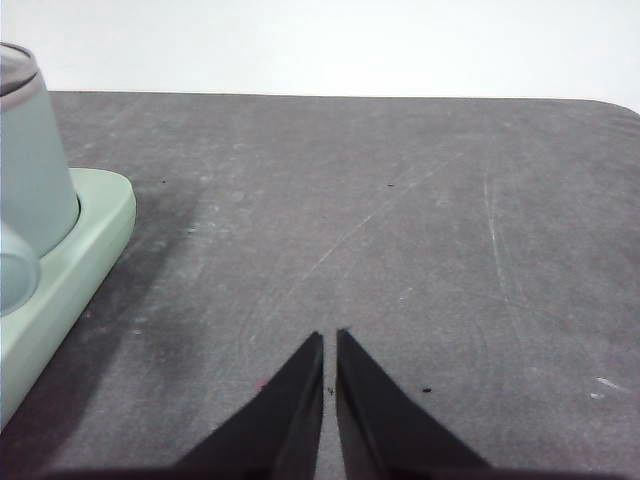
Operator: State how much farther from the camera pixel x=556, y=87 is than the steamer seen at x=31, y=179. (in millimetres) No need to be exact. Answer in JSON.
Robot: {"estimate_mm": 431}
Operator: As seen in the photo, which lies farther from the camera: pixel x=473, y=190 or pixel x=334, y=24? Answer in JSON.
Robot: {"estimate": "pixel x=334, y=24"}
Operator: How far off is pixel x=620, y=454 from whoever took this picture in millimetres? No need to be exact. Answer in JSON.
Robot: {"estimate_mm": 219}
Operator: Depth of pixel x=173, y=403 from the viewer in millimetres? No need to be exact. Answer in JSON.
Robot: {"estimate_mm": 238}
